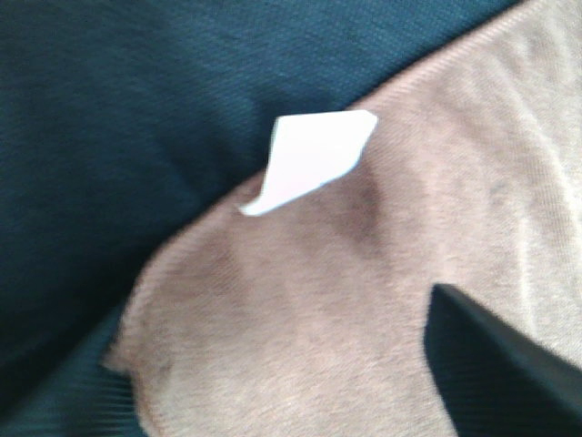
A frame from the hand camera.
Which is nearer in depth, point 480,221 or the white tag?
the white tag
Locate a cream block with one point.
not in the image
